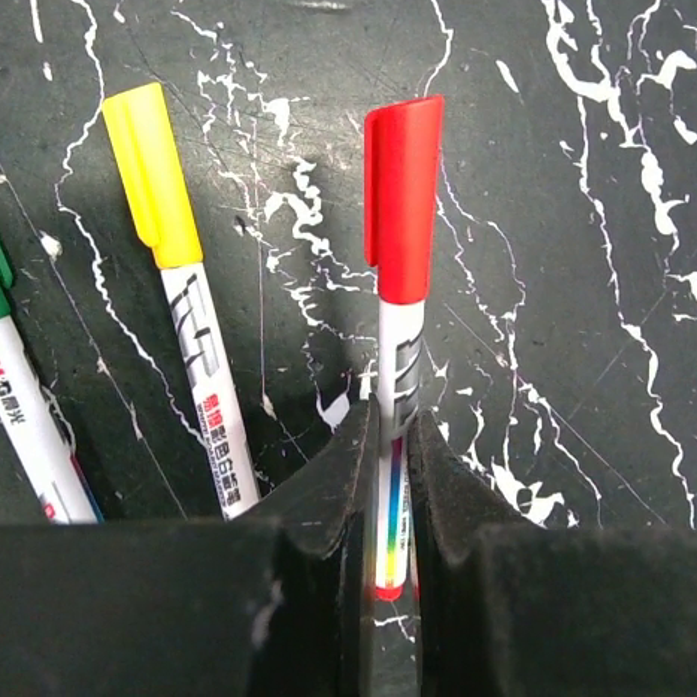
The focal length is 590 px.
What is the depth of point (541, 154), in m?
0.18
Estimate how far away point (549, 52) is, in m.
0.17
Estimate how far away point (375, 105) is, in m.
0.16
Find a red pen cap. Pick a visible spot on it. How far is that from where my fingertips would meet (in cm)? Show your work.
Where the fingertips would meet: pixel (394, 417), depth: about 14.9 cm
Red pen cap: pixel (403, 133), depth: about 10.5 cm
Forward = object depth - fingertip depth = 10.5 - 14.9 = -4.4 cm
Right of the fingertips: about 0.2 cm
Down from the fingertips: about -5.6 cm
Distance = sqrt(forward^2 + right^2 + down^2) = sqrt((-4.4)^2 + 0.2^2 + (-5.6)^2) = 7.1 cm
